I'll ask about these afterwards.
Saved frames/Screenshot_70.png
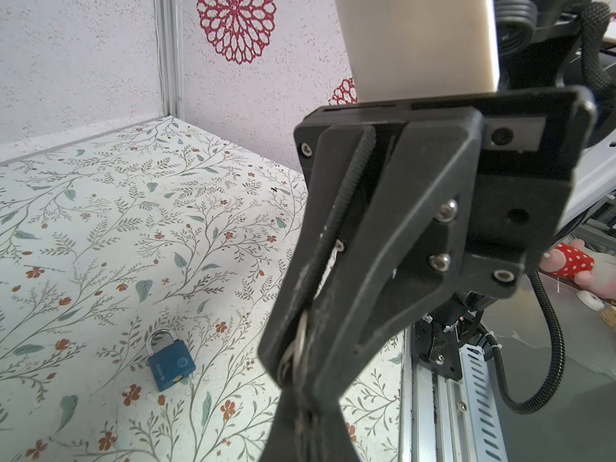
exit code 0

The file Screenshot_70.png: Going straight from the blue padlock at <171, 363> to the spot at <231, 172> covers 41.2 centimeters.
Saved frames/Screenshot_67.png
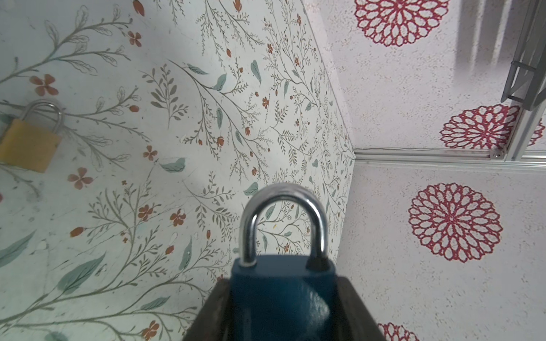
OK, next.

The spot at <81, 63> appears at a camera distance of 18.0 centimeters.
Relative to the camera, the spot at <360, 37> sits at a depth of 52.8 centimeters.
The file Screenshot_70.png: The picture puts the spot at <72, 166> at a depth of 47.3 centimeters.
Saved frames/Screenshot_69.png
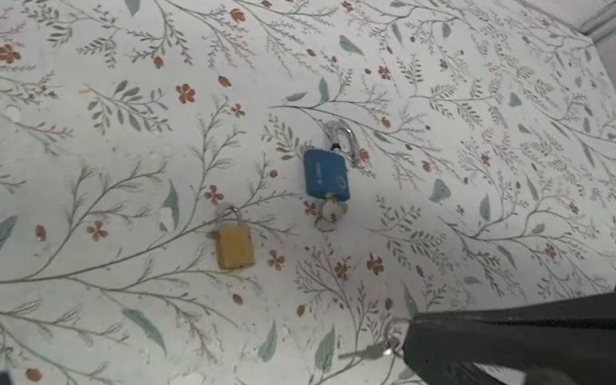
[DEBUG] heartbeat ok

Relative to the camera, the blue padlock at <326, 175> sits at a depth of 43.8 centimeters.
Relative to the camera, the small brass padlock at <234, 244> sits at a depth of 37.4 centimeters.
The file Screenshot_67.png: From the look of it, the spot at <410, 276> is 64.4 centimeters from the camera.
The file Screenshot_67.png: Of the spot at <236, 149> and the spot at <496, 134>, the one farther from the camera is the spot at <496, 134>.
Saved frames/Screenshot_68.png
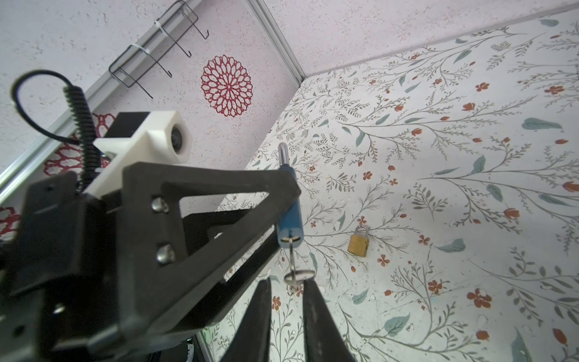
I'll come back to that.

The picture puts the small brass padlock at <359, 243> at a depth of 28.9 centimeters.
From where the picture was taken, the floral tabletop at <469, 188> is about 25.3 centimeters away.
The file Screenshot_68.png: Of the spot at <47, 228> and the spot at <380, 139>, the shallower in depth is the spot at <47, 228>.
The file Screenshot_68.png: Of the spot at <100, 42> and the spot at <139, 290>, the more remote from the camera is the spot at <100, 42>.
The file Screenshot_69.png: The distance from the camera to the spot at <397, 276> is 46.0 centimeters.
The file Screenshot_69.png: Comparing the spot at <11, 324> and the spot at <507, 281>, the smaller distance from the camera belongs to the spot at <11, 324>.
